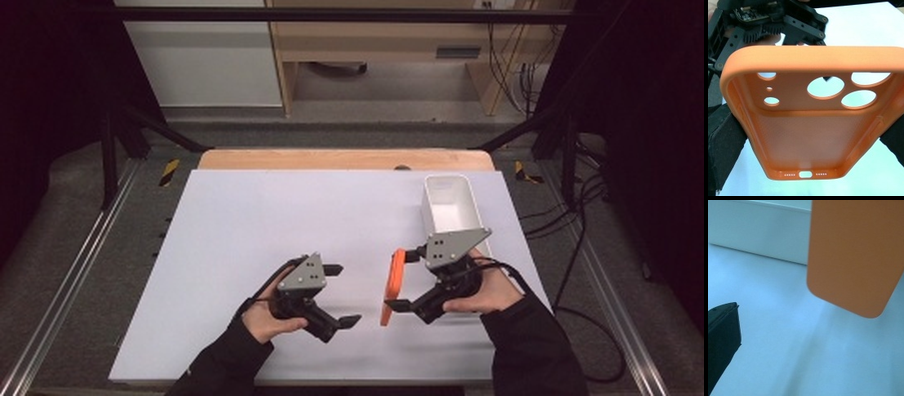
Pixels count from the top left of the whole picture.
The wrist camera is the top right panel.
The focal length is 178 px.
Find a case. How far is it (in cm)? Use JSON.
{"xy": [817, 131], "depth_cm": 9.6}
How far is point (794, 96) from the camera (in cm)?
7.4
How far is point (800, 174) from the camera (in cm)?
17.2
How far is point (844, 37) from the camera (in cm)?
43.6
